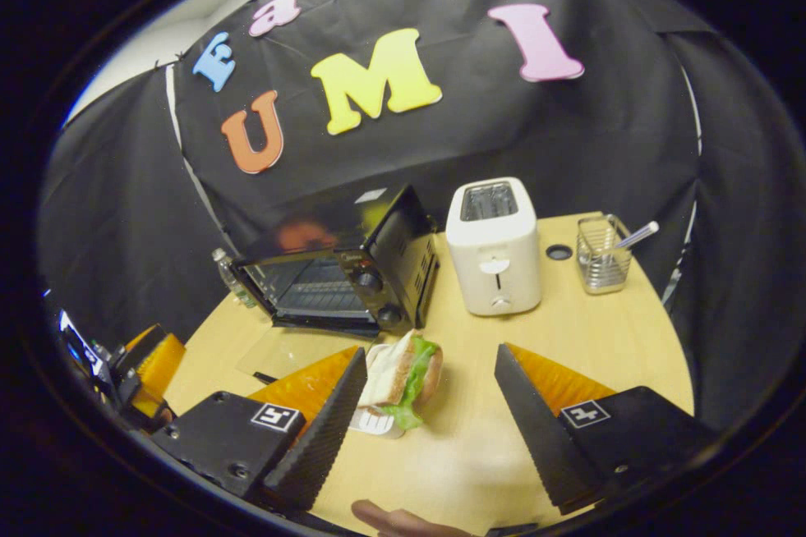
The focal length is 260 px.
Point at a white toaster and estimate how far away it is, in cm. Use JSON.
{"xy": [492, 222], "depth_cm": 32.2}
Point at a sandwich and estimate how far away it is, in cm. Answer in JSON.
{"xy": [404, 363], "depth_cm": 22.6}
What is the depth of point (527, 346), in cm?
29.9
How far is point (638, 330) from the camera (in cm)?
24.2
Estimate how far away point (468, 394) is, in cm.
26.0
